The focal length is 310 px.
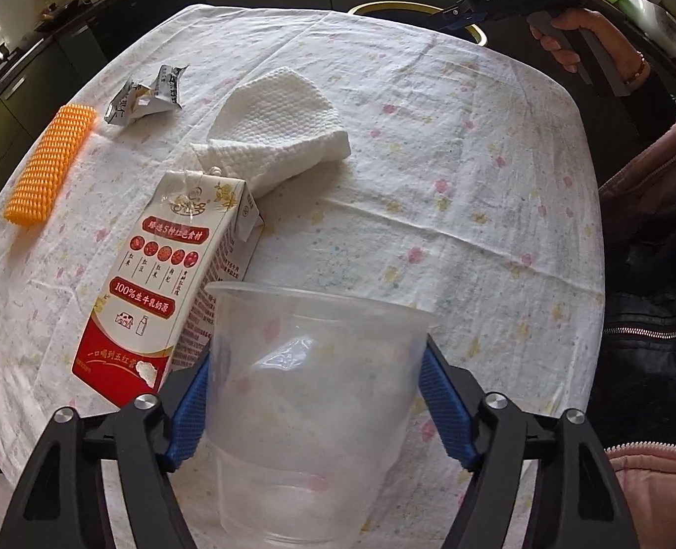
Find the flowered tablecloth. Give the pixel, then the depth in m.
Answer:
[467, 185], 0.166 m

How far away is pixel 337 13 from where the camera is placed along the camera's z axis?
0.896 ft

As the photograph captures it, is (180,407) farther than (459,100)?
No

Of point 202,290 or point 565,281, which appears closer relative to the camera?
point 202,290

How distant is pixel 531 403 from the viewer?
119 mm

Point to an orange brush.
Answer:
(51, 165)

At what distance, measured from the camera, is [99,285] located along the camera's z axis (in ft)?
0.487

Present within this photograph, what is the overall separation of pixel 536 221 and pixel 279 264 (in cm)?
15.4

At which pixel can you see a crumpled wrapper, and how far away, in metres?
(145, 96), 0.194 metres

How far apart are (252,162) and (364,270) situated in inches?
3.12

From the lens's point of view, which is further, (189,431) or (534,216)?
(534,216)

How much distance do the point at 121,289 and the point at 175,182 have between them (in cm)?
5.9

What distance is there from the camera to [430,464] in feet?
0.369

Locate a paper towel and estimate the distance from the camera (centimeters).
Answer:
(279, 126), 16.7 centimeters

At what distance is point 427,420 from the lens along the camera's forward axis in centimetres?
12.0

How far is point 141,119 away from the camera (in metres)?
0.209

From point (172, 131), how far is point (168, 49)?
206 mm

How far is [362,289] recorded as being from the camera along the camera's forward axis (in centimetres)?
14.4

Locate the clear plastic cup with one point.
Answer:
(313, 413)

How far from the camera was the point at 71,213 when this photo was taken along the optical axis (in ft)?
0.568

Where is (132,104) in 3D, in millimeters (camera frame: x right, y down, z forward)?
(-184, -154, 197)

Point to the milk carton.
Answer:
(170, 294)

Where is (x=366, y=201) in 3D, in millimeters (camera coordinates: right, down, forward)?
(16, -40, 162)
